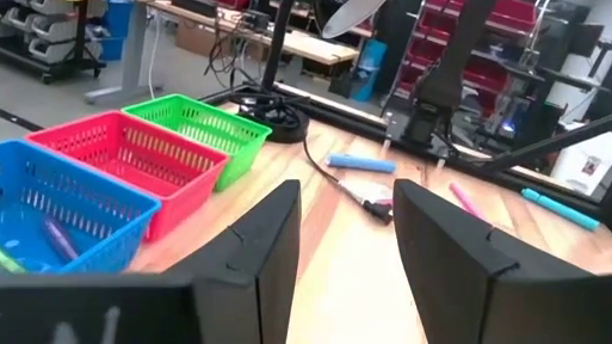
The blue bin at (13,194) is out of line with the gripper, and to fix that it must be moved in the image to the right.
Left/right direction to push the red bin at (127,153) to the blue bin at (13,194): left.
